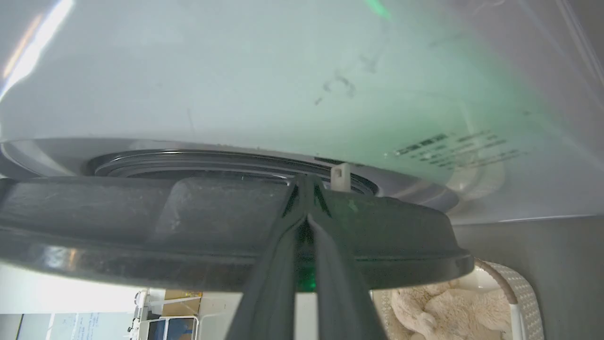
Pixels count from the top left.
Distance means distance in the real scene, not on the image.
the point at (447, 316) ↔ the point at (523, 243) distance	19.4 cm
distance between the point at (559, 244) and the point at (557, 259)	2.5 cm
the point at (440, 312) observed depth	41.6 cm
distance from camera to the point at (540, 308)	37.3 cm
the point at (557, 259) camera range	36.7 cm
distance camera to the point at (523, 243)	41.1 cm
